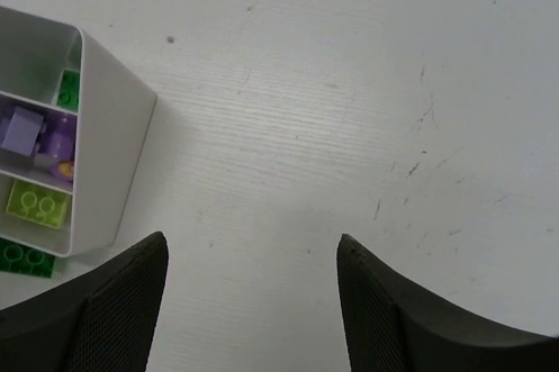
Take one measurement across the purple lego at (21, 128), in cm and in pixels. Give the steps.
True size: about 3.1 cm
Edges: (14, 151), (28, 111)
Size in the image = sqrt((28 - 14)^2 + (151 - 111)^2) = 42 px
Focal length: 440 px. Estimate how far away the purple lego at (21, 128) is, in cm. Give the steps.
Depth = focal length * true size / size in the image = 440 * 3.1 / 42 = 32.5 cm
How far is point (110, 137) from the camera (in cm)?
31.3
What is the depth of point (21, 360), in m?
0.062
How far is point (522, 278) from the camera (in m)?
0.353
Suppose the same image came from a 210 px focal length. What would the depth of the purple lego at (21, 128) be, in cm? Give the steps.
Depth = focal length * true size / size in the image = 210 * 3.1 / 42 = 15.5 cm
